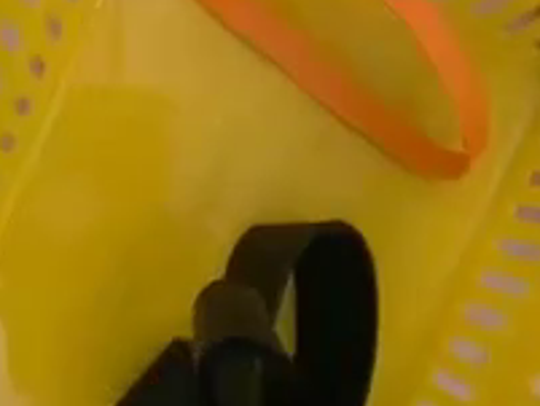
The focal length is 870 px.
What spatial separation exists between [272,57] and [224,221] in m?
0.03

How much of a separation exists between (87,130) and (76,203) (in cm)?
1.3

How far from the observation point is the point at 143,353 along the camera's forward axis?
0.525ft

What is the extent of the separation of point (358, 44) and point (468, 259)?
4.5 cm

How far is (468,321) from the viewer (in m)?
0.16

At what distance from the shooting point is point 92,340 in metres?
0.16

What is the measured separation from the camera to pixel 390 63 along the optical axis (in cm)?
16.8

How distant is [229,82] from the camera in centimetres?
16.1

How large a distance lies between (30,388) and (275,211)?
0.185 ft

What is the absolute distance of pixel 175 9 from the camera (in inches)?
6.22

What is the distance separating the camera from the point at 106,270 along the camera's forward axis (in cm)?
15.8

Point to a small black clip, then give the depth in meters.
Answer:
[299,313], 0.150 meters

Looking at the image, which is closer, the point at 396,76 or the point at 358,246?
the point at 358,246

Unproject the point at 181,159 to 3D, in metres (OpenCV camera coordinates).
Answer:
(-0.017, -0.008, 0.160)

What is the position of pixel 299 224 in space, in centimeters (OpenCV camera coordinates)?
(0.4, 0.4, 14.9)

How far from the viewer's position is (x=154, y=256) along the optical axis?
0.524 feet

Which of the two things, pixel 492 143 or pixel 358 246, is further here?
pixel 492 143
